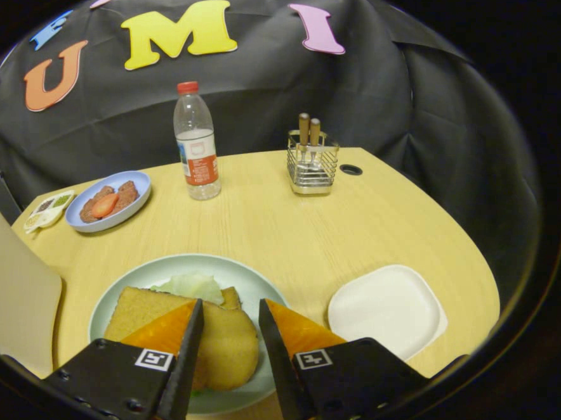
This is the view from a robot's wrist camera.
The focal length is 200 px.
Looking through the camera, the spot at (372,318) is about 17 centimeters away.
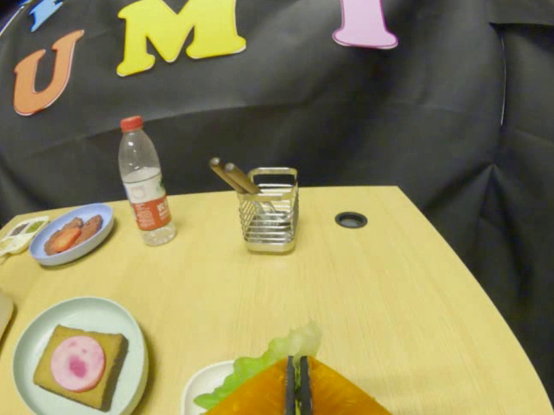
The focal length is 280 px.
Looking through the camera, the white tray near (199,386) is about 19 centimeters away.
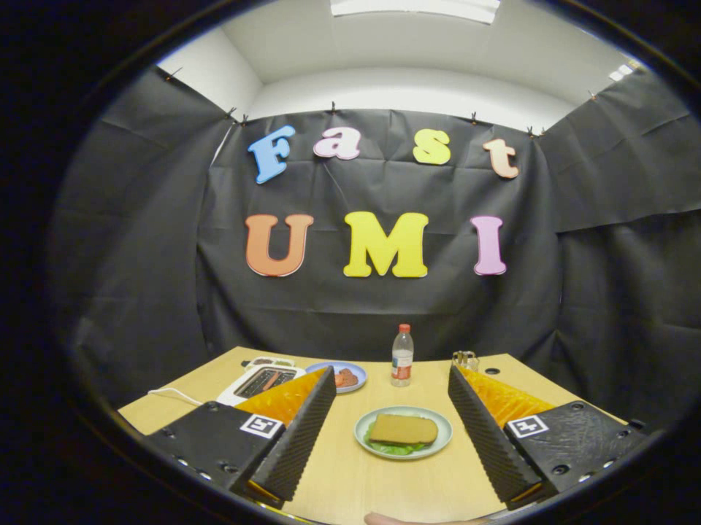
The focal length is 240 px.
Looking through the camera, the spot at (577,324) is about 63 centimeters away.
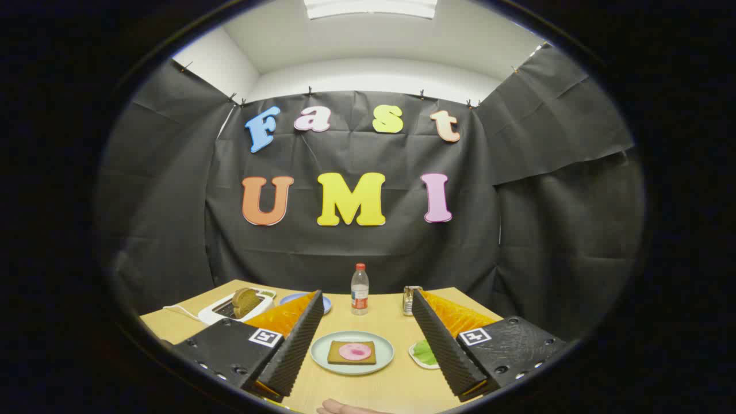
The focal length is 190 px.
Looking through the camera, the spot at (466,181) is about 97 centimeters away.
